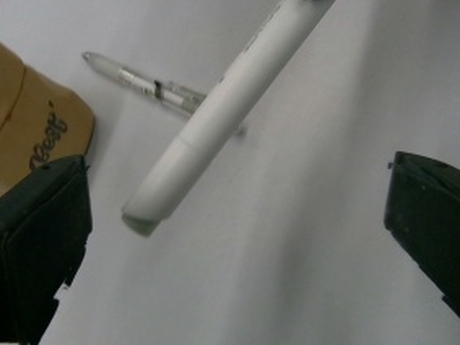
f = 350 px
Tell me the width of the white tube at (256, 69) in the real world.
11 mm.
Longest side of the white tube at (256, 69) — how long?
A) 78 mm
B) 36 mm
A
